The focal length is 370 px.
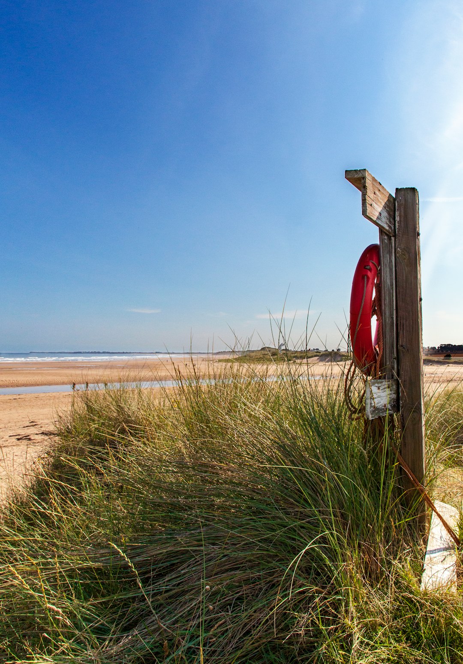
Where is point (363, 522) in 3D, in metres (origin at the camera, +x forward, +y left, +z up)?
(1.76, -0.63, -0.91)

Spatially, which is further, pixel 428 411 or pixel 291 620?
pixel 428 411

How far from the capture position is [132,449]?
3.52 meters

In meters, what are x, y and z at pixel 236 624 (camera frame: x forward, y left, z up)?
(1.51, -0.02, -1.20)

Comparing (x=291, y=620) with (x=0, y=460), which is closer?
(x=291, y=620)

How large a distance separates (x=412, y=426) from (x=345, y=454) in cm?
64

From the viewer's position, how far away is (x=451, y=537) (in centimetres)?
219

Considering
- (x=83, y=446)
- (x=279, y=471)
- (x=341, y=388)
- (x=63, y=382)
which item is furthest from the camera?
(x=63, y=382)

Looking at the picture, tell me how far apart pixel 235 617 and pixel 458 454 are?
128 inches

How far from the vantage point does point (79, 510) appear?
8.62 feet

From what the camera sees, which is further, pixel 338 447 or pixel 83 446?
pixel 83 446

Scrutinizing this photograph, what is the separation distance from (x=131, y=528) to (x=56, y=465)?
2352mm

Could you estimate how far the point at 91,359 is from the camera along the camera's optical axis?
45.7 metres

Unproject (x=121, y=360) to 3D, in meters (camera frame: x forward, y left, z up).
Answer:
(39.69, 11.75, -3.06)

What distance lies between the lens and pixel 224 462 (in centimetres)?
229

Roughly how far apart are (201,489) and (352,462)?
88 centimetres

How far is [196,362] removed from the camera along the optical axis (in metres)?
5.50

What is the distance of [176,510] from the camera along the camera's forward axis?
2176 millimetres

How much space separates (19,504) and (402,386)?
320 centimetres

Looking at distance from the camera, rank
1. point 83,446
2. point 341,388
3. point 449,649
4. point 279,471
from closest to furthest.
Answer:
1. point 449,649
2. point 279,471
3. point 341,388
4. point 83,446

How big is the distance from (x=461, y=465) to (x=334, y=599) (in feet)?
10.4

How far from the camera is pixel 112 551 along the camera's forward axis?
1.98 m

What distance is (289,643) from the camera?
155 cm
